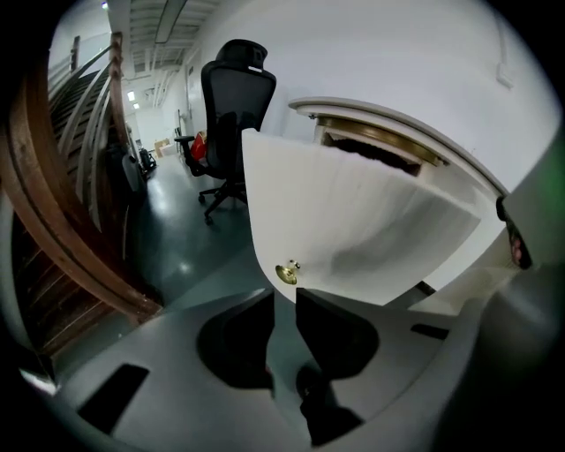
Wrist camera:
Q1. Which of the spot at (x=193, y=280) or the spot at (x=229, y=220) is the shorter distance from the camera?
A1. The spot at (x=193, y=280) sits closer.

Q2. how far away is the spot at (x=214, y=202) from the camera in this shot
I need it in cm.
A2. 97.4cm from the camera.

Q3. Tell me how far into the scene the black office chair near (x=231, y=114) sits, measured from the camera. I need it in cm.
A3. It's roughly 61.7cm from the lens.

Q4. How far is the spot at (x=211, y=149) from where the picture was taken, in cm?
A4. Roughly 65.9cm from the viewpoint.

